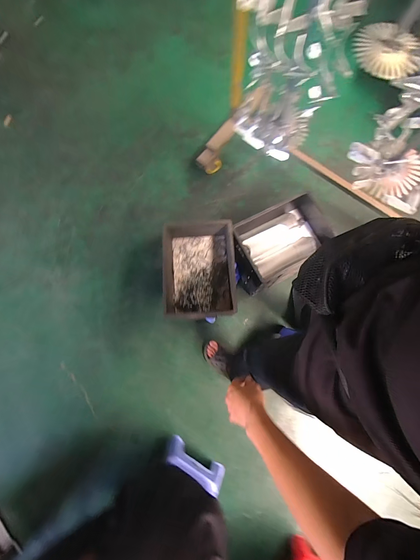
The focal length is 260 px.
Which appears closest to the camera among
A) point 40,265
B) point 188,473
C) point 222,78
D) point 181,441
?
point 188,473

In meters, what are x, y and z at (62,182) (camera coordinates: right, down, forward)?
(-0.828, -0.549, 1.446)

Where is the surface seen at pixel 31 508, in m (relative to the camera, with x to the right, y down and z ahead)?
(-0.733, 0.939, 1.055)

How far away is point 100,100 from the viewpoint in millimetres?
1374

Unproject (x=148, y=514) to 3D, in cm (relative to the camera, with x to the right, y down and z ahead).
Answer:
(-16.7, 63.5, 69.7)

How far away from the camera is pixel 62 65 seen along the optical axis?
4.774 ft

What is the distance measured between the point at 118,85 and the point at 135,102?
0.388 ft

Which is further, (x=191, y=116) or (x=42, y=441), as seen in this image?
(x=191, y=116)

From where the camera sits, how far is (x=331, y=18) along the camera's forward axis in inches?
20.34

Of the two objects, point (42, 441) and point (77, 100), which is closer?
point (42, 441)

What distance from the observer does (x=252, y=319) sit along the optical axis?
121.5 centimetres

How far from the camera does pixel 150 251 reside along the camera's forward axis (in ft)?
4.28

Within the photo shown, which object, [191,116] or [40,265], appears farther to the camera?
[191,116]

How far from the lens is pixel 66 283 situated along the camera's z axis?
120.7cm

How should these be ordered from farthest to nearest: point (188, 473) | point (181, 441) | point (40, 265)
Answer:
point (40, 265) → point (181, 441) → point (188, 473)

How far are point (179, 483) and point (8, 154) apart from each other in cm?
184.0

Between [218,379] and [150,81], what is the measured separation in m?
1.60

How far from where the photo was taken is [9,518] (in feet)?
3.43

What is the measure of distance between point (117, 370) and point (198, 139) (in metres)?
1.26

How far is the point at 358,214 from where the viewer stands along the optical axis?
1.32 meters

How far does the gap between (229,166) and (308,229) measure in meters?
0.61

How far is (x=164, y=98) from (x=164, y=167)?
0.44 metres

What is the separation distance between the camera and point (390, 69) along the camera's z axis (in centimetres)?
79.2
